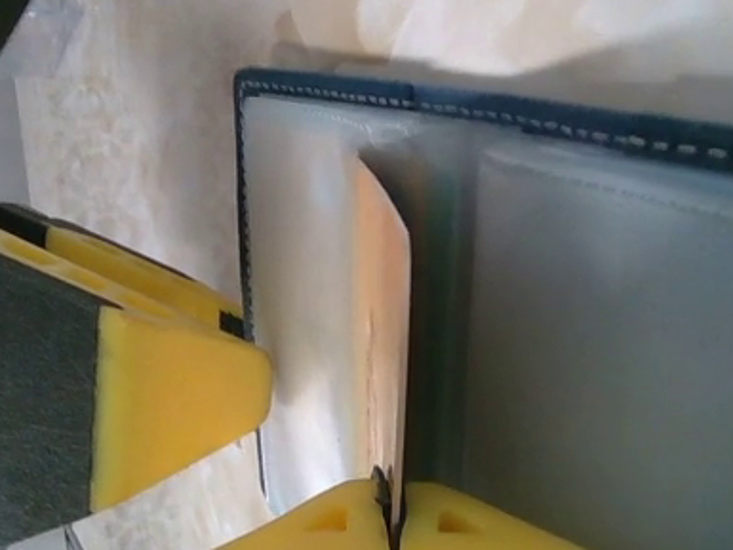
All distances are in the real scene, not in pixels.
The distance of the spot at pixel x=644, y=126 from the spot at pixel x=709, y=217 is about 1.3 cm.
The front-to-back separation from the spot at pixel x=642, y=535 back to the spot at pixel x=75, y=65 is 27.0 cm.
The camera depth at the spot at pixel x=501, y=347 is 10.6 cm.
The distance between the camera and the spot at pixel x=326, y=80 comes out to 13.6 cm.
When the spot at pixel x=709, y=217 and the spot at pixel x=58, y=117 are compared by distance to the camera, the closer is the spot at pixel x=709, y=217.
The camera sees the spot at pixel x=644, y=126 at a depth of 8.0 cm.
